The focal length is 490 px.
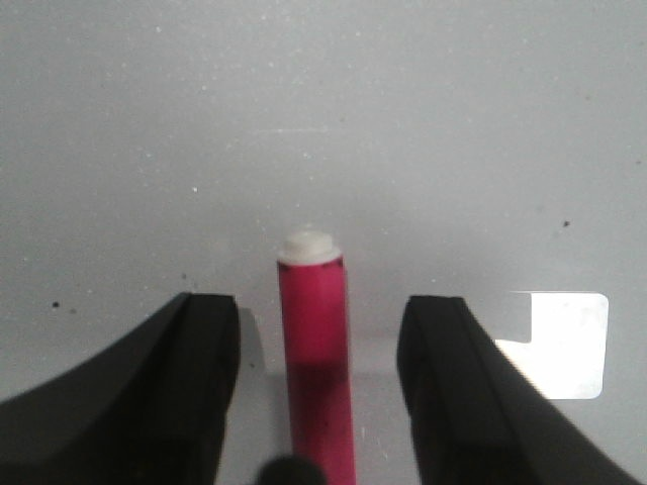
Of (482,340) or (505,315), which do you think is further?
(505,315)

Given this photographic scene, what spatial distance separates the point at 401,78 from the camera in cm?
12.4

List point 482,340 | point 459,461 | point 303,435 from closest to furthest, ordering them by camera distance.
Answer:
point 459,461
point 482,340
point 303,435

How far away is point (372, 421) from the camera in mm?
134

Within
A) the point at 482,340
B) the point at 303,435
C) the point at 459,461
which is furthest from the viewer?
the point at 303,435

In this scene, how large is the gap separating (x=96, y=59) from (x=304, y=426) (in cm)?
10.5

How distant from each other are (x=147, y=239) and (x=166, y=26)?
0.178ft

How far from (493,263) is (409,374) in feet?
0.138

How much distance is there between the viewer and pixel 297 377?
120 mm

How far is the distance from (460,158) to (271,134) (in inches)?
1.90

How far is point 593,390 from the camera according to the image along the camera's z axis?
5.17 inches

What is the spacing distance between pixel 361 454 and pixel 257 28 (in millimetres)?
115

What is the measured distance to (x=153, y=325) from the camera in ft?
0.313

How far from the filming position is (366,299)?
0.427ft

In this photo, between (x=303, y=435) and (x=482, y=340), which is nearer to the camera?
(x=482, y=340)

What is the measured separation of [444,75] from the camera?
123 mm

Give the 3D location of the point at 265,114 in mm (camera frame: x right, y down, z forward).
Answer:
(-15, -27, 126)

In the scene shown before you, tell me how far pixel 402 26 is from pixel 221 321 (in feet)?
0.269

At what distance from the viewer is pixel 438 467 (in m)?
0.081

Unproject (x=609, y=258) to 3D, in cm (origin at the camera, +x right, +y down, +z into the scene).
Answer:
(7.2, 1.0, 12.7)

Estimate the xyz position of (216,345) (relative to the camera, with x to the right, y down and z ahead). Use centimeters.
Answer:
(-2.1, 2.4, 9.5)

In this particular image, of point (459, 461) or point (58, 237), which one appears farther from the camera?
point (58, 237)

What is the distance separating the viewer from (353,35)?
0.123m
